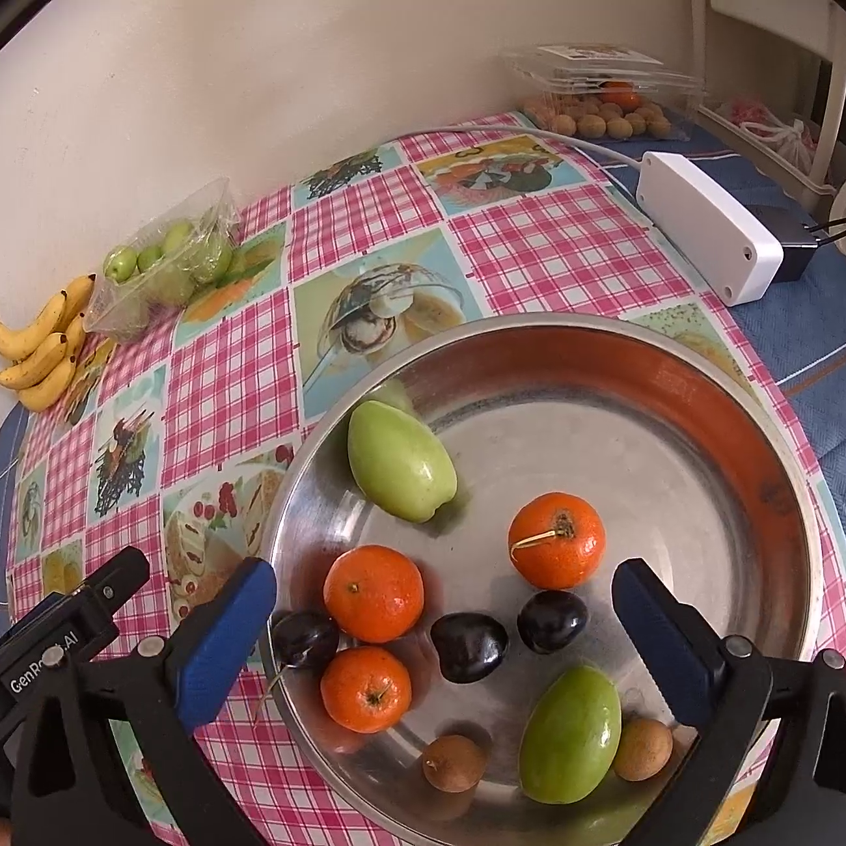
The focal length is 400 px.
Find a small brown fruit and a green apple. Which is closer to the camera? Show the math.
Small brown fruit: pixel (451, 762), depth ≈ 11.6 cm
Green apple: pixel (401, 465), depth ≈ 15.1 cm
Compare the depths: 11.6 < 15.1
Answer: small brown fruit
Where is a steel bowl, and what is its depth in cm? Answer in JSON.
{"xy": [607, 412], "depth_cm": 17.0}
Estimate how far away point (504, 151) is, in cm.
27.7
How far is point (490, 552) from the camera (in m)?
0.17
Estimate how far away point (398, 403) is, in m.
0.18
